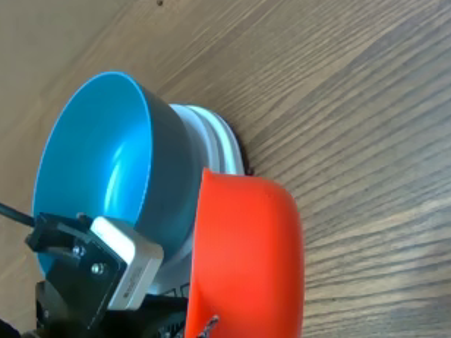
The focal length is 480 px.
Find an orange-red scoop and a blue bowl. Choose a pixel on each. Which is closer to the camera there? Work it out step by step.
Orange-red scoop: at (248, 267), depth ≈ 11.0 cm
Blue bowl: at (120, 167), depth ≈ 42.8 cm
Depths: 11.0 < 42.8
Answer: orange-red scoop
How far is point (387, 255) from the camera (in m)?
0.28
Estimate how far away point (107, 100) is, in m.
0.39
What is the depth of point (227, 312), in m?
0.11
